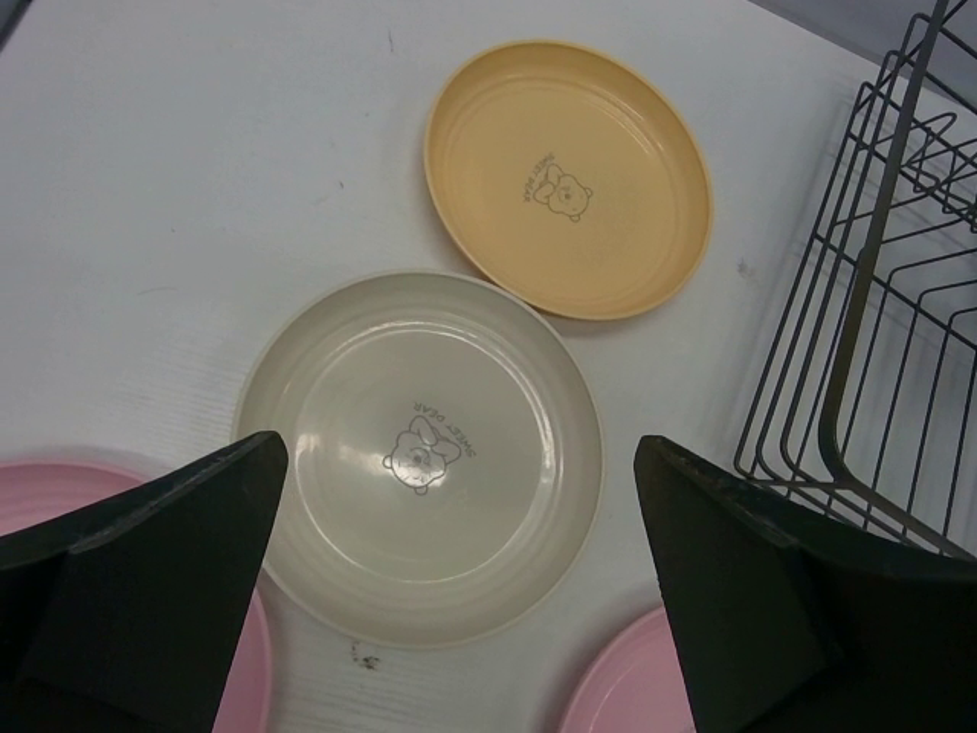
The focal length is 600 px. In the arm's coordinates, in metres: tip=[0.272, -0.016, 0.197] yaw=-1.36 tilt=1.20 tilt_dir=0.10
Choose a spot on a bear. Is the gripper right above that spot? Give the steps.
Bear: pixel (422, 457)
Going straight down, the gripper lands at: (375, 503)
Offset right in the image ≈ 0.025 m
Offset up in the image ≈ 0.025 m
Image right, in the arm's axes = (cos(yaw), sin(yaw)) = (cos(-1.36), sin(-1.36)) = (0.209, -0.978)
Image up, in the arm's axes = (-sin(yaw), cos(yaw)) = (0.978, 0.209)
Move = offset right × image right + offset up × image up = 0.025 × (0.209, -0.978) + 0.025 × (0.978, 0.209) = (0.030, -0.019) m
Goal = tip + move = (0.272, -0.016) + (0.030, -0.019) = (0.302, -0.035) m
Distance to move = √(0.030² + (-0.019)²) = 0.036 m
Lined up (within 0.02 m)? 0.036 ≥ 0.02, so no
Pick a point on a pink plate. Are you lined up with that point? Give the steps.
Pink plate: pixel (38, 492)
Going straight down, the gripper lands at: (375, 503)
Offset right in the image ≈ -0.155 m
Offset up in the image ≈ -0.001 m
Image right, in the arm's axes = (cos(yaw), sin(yaw)) = (cos(-1.36), sin(-1.36)) = (0.209, -0.978)
Image up, in the arm's axes = (-sin(yaw), cos(yaw)) = (0.978, 0.209)
Move = offset right × image right + offset up × image up = -0.155 × (0.209, -0.978) + (-0.001) × (0.978, 0.209) = (-0.033, 0.151) m
Goal = tip + move = (0.272, -0.016) + (-0.033, 0.151) = (0.239, 0.135) m
Distance to move = √((-0.033)² + 0.151²) = 0.155 m
Lined up (within 0.02 m)? 0.155 ≥ 0.02, so no
